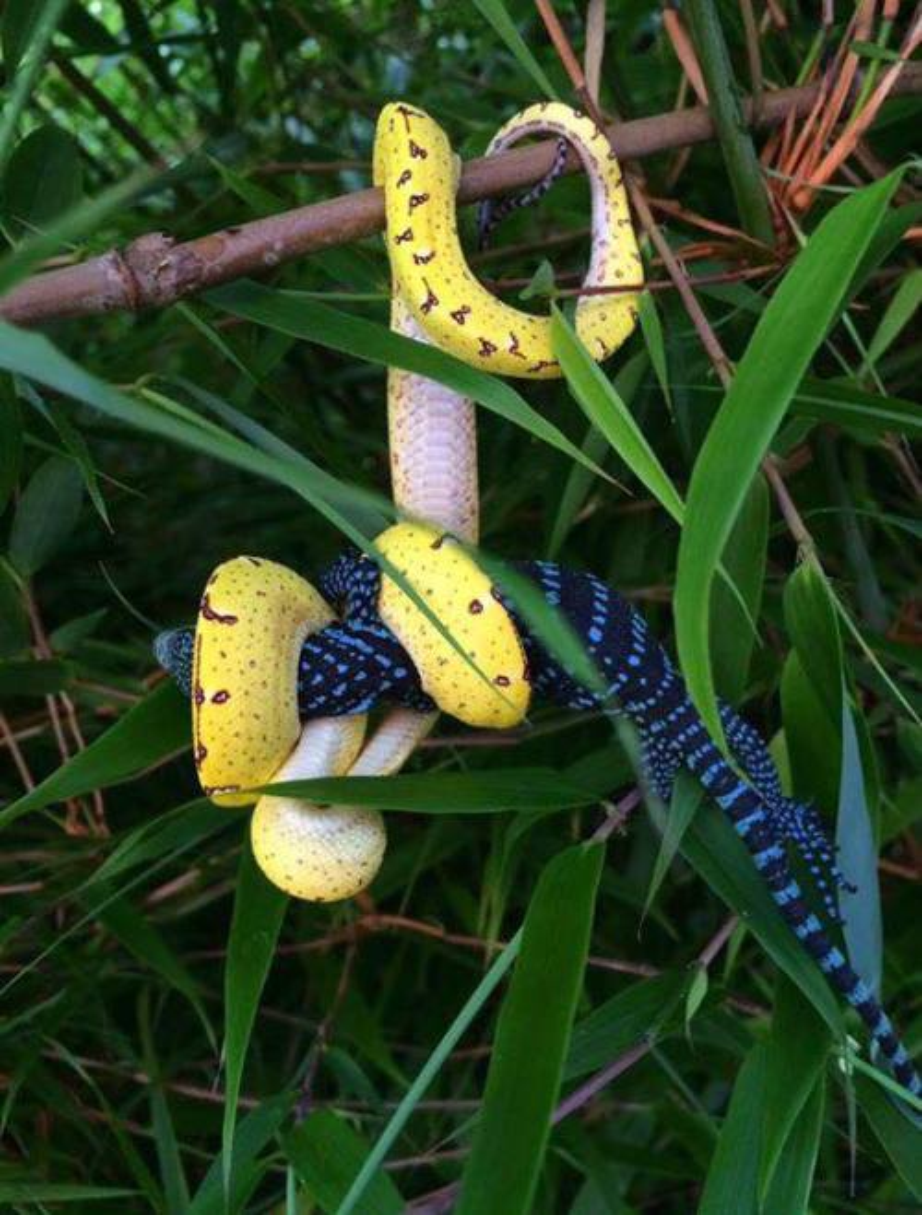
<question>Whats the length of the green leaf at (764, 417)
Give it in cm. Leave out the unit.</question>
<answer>17.0</answer>
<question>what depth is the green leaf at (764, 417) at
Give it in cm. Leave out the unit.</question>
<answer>68.2</answer>
